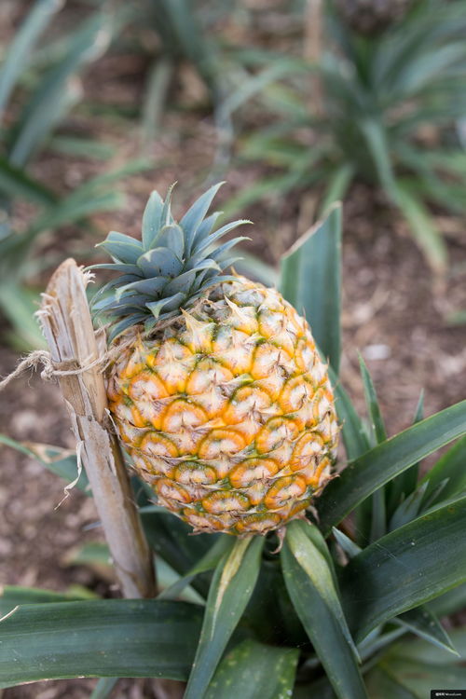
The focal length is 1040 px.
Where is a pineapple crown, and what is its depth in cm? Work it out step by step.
Position in the image: (163, 264)
Edge pixels: (105, 318), (221, 184)
Apparent span = sqrt((221 - 105)**2 + (318 - 184)**2) = 177 px
Physical span ~ 11.6 cm
Depth = focal length * physical span / apparent span = 1040 * 11.6 / 177 = 68.2 cm
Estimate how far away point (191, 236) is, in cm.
69.0
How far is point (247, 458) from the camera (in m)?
0.67
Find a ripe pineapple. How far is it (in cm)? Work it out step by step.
Position in the image: (213, 377)
Edge pixels: (146, 207), (272, 528)
Apparent span = sqrt((272 - 146)**2 + (528 - 207)**2) = 345 px
Physical span ~ 22.4 cm
Depth = focal length * physical span / apparent span = 1040 * 22.4 / 345 = 67.5 cm
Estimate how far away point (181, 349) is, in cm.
66.2
